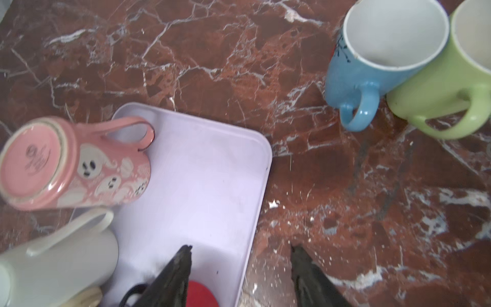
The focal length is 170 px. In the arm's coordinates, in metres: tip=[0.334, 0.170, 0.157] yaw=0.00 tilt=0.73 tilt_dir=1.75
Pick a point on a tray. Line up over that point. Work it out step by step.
Tray: at (198, 205)
Where the gripper would land: (254, 224)
Offset right in the image ≈ -0.079 m
Offset up in the image ≈ 0.022 m
Image right, in the arm's axes = (cos(yaw), sin(yaw)) = (cos(0.00), sin(0.00)) = (1.000, 0.000)
Image up, in the arm's axes = (-sin(yaw), cos(yaw)) = (0.000, 1.000)
Move = offset right · image right + offset up · image up = -0.079 · (1.000, 0.000) + 0.022 · (0.000, 1.000) = (-0.079, 0.022) m
Target = tip + move = (0.334, 0.170) + (-0.079, 0.022) = (0.255, 0.192) m
Distance to move = √((-0.079)² + 0.022²) = 0.082 m
Lined up before moving (within 0.02 m)? 0.082 ≥ 0.02, so no
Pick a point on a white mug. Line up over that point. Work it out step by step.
White mug: at (65, 262)
Where the gripper would land: (254, 224)
Offset right in the image ≈ -0.205 m
Offset up in the image ≈ -0.034 m
Image right, in the arm's axes = (cos(yaw), sin(yaw)) = (cos(0.00), sin(0.00)) = (1.000, 0.000)
Image up, in the arm's axes = (-sin(yaw), cos(yaw)) = (0.000, 1.000)
Move = offset right · image right + offset up · image up = -0.205 · (1.000, 0.000) + (-0.034) · (0.000, 1.000) = (-0.205, -0.034) m
Target = tip + move = (0.334, 0.170) + (-0.205, -0.034) = (0.129, 0.136) m
Distance to move = √((-0.205)² + (-0.034)²) = 0.208 m
Lined up before moving (within 0.02 m)? 0.208 ≥ 0.02, so no
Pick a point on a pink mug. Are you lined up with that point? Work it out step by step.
Pink mug: at (65, 166)
Where the gripper would land: (254, 224)
Offset right in the image ≈ -0.162 m
Offset up in the image ≈ 0.056 m
Image right, in the arm's axes = (cos(yaw), sin(yaw)) = (cos(0.00), sin(0.00)) = (1.000, 0.000)
Image up, in the arm's axes = (-sin(yaw), cos(yaw)) = (0.000, 1.000)
Move = offset right · image right + offset up · image up = -0.162 · (1.000, 0.000) + 0.056 · (0.000, 1.000) = (-0.162, 0.056) m
Target = tip + move = (0.334, 0.170) + (-0.162, 0.056) = (0.172, 0.226) m
Distance to move = √((-0.162)² + 0.056²) = 0.171 m
Lined up (within 0.02 m)? 0.171 ≥ 0.02, so no
